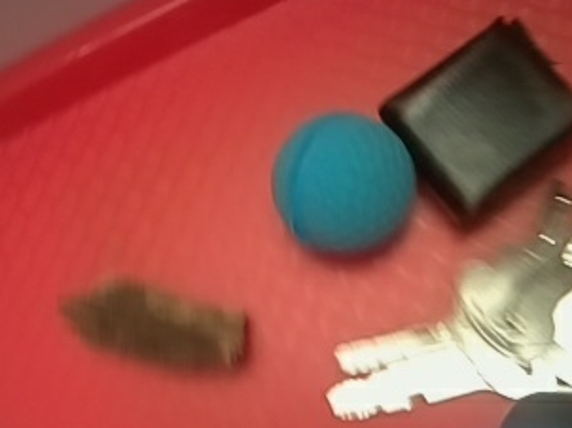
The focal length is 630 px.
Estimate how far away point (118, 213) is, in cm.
21.8
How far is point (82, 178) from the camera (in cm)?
22.4
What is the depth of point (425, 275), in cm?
18.9
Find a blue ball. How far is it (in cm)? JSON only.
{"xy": [343, 173], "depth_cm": 17.1}
